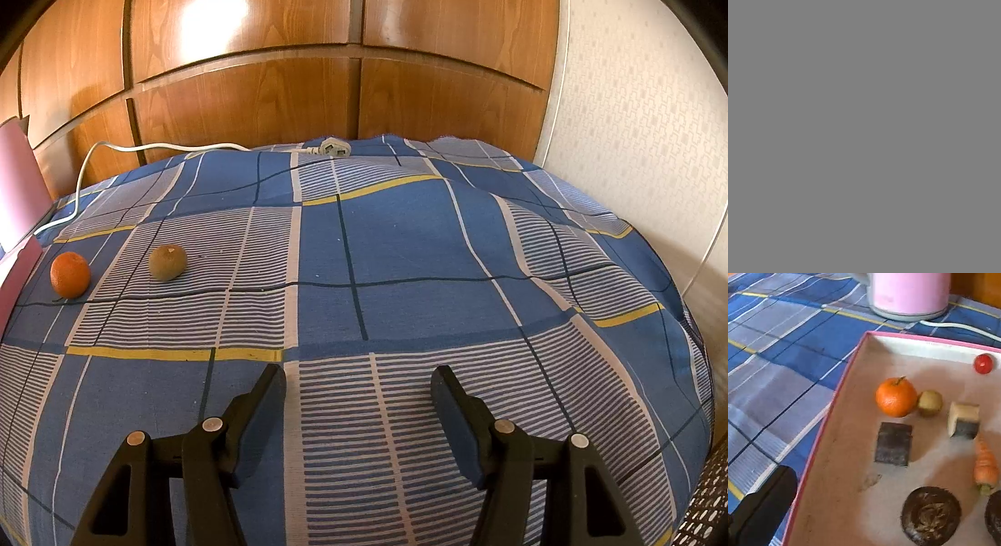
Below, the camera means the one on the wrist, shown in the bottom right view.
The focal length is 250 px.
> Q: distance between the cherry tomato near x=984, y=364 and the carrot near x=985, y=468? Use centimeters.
That's roughly 14.9 cm.
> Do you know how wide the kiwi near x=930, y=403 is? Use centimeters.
roughly 2.4 cm
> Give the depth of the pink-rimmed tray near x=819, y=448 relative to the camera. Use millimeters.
187 mm from the camera.
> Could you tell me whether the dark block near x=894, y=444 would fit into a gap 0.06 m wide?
yes
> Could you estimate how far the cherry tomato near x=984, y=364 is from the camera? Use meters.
Somewhere near 0.292 m.
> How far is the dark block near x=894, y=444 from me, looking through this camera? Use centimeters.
Maybe 18.3 cm.
